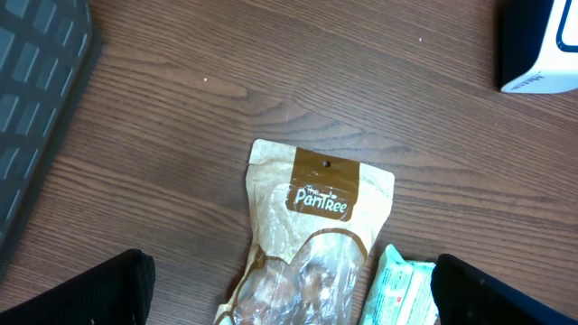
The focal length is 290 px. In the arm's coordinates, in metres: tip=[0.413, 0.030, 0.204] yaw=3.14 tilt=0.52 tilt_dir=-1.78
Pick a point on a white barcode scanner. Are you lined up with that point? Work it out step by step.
White barcode scanner: pixel (538, 69)
Spot straight below the gripper: (266, 208)
Offset right in the image ≈ 0.261 m
Offset up in the image ≈ 0.135 m
Image right, in the arm's axes = (cos(yaw), sin(yaw)) = (cos(3.14), sin(3.14)) = (-1.000, 0.002)
Image up, in the arm's axes = (-sin(yaw), cos(yaw)) = (-0.002, -1.000)
Move = offset right · image right + offset up · image up = 0.261 · (-1.000, 0.002) + 0.135 · (-0.002, -1.000) = (-0.261, -0.134) m
Target = tip + move = (0.413, 0.030) + (-0.261, -0.134) = (0.152, -0.104) m
Length of the move = √((-0.261)² + (-0.134)²) = 0.293 m
Lined up (within 0.02 m)? 0.293 ≥ 0.02, so no
